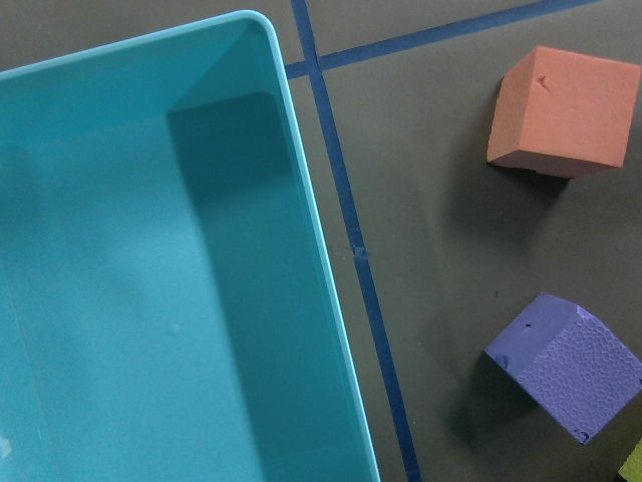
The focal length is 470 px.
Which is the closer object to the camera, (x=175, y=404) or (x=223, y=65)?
(x=223, y=65)

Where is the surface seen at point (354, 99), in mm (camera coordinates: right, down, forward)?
(23, -101, 328)

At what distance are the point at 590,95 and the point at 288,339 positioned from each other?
0.25 metres

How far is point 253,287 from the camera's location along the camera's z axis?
33.5cm

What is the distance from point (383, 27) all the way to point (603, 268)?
0.23m

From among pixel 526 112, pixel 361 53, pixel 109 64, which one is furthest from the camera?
pixel 361 53

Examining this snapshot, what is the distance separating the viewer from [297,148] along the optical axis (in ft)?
0.76

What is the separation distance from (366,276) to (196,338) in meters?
0.13

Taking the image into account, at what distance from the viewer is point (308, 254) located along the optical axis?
0.33 meters

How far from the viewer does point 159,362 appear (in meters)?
0.34

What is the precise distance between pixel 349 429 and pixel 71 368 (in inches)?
8.16

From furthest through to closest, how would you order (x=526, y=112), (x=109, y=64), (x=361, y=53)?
(x=361, y=53) → (x=526, y=112) → (x=109, y=64)

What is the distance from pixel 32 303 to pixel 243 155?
0.19 meters

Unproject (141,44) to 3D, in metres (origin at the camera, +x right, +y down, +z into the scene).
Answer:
(-0.087, -0.096, 0.226)

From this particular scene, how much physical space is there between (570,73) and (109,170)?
0.999ft

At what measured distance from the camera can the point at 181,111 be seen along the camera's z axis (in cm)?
33.0

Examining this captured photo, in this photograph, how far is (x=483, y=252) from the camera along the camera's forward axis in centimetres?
33.3

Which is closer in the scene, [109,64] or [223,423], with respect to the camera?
[109,64]

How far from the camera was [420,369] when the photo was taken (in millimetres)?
338

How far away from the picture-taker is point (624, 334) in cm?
33.5

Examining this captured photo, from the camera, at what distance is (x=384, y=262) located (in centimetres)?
33.4

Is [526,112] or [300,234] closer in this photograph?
[526,112]

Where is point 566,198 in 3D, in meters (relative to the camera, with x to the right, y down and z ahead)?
(0.173, -0.032, 0.330)
